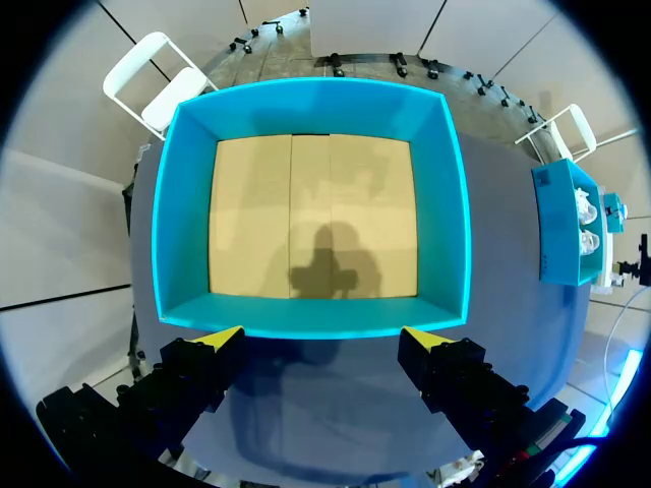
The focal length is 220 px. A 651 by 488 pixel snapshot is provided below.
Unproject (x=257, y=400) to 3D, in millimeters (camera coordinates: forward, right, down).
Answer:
(339, -132, 303)

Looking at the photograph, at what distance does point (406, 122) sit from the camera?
11.01 inches

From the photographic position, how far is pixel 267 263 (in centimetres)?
33.6

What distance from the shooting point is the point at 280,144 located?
1.100ft

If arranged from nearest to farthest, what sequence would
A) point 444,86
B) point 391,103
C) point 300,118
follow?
point 391,103
point 300,118
point 444,86

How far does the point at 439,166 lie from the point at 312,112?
0.20 m

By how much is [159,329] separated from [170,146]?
0.37 m

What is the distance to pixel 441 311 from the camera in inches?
9.42

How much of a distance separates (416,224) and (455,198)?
0.12 metres

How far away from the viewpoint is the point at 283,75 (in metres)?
1.10

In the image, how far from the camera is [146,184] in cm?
34.1

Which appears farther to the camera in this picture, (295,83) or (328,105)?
(328,105)

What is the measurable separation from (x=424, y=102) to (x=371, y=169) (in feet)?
0.48

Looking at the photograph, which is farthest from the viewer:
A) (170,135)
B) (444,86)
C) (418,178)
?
(444,86)

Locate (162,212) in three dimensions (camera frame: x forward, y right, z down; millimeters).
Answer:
(210, -201, -45)

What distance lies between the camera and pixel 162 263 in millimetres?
211

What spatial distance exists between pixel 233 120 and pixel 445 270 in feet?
1.26

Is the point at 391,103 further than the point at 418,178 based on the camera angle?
No

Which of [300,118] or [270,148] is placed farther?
[270,148]

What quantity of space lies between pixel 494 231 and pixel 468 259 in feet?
0.80

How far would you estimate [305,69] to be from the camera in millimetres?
1102

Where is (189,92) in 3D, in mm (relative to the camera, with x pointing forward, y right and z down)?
(680, -653, -764)

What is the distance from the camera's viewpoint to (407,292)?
33.7 centimetres
